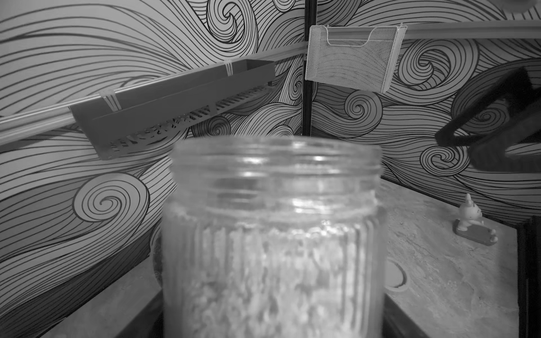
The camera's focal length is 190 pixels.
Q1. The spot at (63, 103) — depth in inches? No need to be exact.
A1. 13 in

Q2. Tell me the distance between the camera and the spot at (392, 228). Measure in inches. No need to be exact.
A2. 21 in

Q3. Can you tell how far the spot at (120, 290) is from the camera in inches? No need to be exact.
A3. 18 in

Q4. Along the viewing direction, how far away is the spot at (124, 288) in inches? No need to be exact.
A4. 19 in

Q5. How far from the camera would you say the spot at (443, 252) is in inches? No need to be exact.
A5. 18 in

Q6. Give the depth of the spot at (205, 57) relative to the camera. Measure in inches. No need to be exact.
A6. 19 in

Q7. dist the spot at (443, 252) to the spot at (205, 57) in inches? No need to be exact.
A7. 29 in

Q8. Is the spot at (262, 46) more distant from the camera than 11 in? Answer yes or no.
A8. Yes

